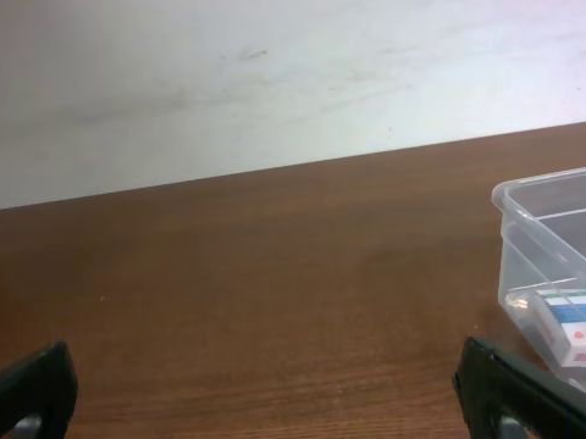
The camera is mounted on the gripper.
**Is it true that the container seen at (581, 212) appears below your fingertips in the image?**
No.

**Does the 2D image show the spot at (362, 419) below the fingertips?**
Yes.

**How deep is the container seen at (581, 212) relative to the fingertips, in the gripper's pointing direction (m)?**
Close to 0.196 metres.

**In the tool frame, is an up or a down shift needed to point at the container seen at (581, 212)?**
It's down in the gripper's frame.

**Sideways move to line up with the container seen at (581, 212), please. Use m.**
Roughly 0.234 metres right.

